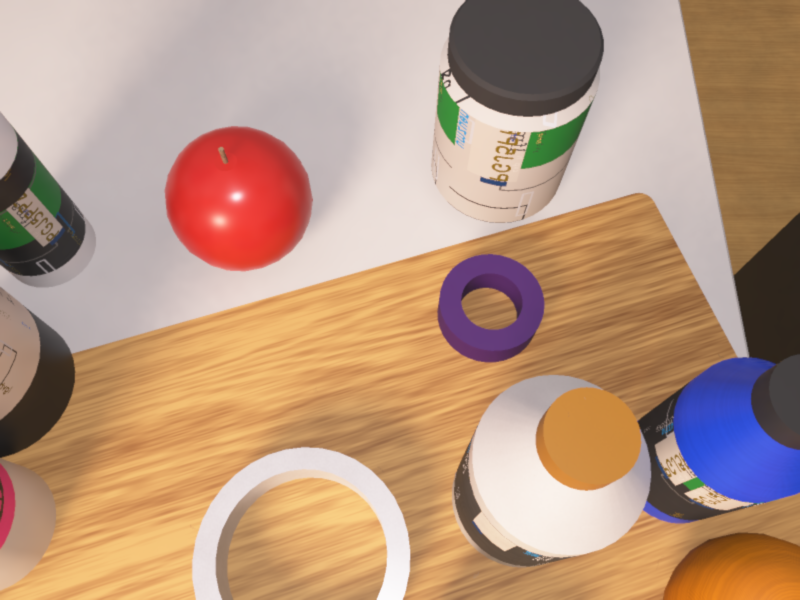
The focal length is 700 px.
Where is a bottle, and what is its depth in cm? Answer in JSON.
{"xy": [551, 473], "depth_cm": 22.1}
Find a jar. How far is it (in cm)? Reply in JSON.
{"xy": [512, 103], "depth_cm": 30.9}
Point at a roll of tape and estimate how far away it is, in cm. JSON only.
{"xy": [499, 280], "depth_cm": 37.7}
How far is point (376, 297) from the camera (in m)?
0.39
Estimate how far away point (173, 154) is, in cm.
42.2
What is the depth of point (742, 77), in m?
1.25
